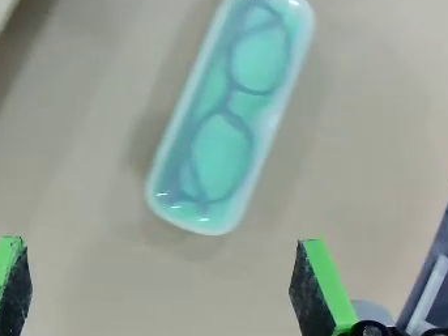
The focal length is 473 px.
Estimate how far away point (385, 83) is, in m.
0.326
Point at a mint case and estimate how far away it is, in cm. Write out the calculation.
Pixel: (234, 106)
Edges: (184, 87), (279, 125)
Apparent size = sqrt((279 - 184)^2 + (125 - 87)^2) = 102 px
Actual size ≈ 6.8 cm
Distance = focal length * actual size / apparent size = 473 * 6.8 / 102 = 31.5 cm
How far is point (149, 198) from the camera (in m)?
0.292
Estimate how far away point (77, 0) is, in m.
0.283
